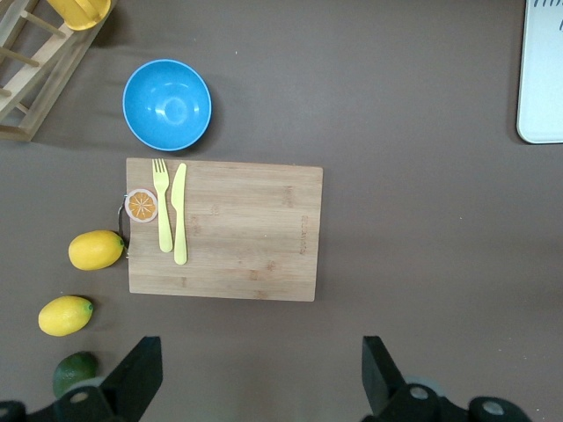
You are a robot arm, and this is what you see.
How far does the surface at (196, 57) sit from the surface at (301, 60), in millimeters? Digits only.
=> 172
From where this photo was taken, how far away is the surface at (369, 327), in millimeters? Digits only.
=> 629
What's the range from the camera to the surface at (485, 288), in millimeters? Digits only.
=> 620
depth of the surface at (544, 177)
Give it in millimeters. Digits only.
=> 589
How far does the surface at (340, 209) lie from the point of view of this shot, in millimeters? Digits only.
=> 596
